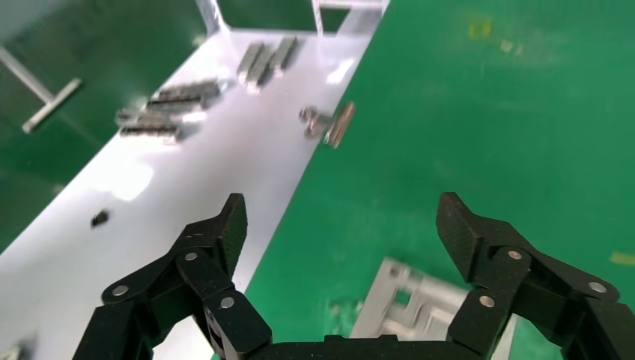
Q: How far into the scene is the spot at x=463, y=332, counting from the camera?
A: It's roughly 7.7 cm from the lens.
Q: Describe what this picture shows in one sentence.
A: A black two-fingered gripper is seen over a glossy white table with small metallic parts on it, beside a green floor with a pale, slotted object at the bottom.
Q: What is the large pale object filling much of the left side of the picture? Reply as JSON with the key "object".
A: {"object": "white table"}
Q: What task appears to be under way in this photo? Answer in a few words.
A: Handling or sorting small metal parts
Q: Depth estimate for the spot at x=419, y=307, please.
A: Maybe 26.4 cm.
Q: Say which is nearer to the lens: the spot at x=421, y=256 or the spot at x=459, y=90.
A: Pretty sure it's the spot at x=421, y=256.
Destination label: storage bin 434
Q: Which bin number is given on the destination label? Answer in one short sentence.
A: The bin number is 434.
